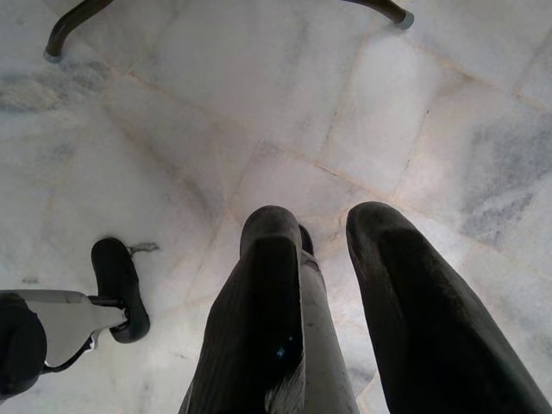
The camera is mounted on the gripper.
From where the picture was taken, point [505, 82] is about 0.607 m away.
Measured from the camera, point [5, 275] is 0.665 m away.
The distance separating point [192, 189] and point [505, 82] is roughly 0.590 m.
distance from point [48, 149] to point [358, 154] is roughly 0.577 m
